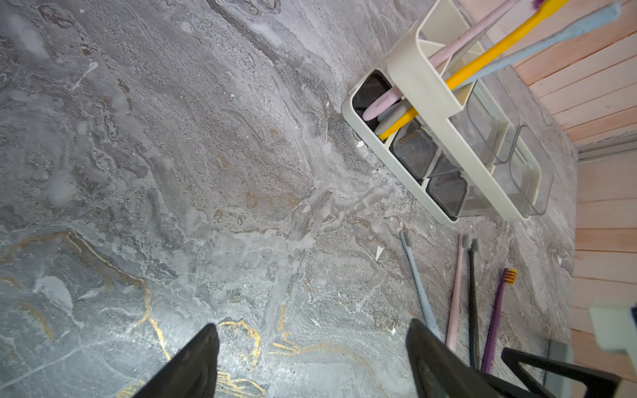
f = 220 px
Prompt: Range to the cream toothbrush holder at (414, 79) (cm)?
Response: 18.9 centimeters

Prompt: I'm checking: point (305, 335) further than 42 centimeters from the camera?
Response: No

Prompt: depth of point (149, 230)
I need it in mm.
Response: 186 millimeters

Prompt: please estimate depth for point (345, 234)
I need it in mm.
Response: 264 millimeters

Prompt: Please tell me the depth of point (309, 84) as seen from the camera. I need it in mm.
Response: 264 millimeters

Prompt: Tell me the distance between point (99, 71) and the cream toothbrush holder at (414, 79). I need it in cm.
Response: 26.1 centimeters

